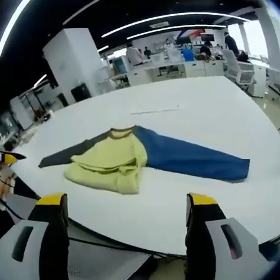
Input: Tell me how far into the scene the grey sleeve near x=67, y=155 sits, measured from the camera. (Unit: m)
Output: It's about 0.536 metres away.
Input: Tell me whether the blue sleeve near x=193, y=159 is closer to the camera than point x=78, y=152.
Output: Yep.
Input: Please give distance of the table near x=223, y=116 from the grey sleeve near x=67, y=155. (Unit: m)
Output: My estimate is 0.738 metres.
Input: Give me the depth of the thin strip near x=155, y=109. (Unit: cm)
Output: Roughly 63.7 centimetres.
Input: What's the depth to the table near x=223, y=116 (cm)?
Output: About 43.7 centimetres.
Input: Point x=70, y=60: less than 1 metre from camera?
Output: Nope.
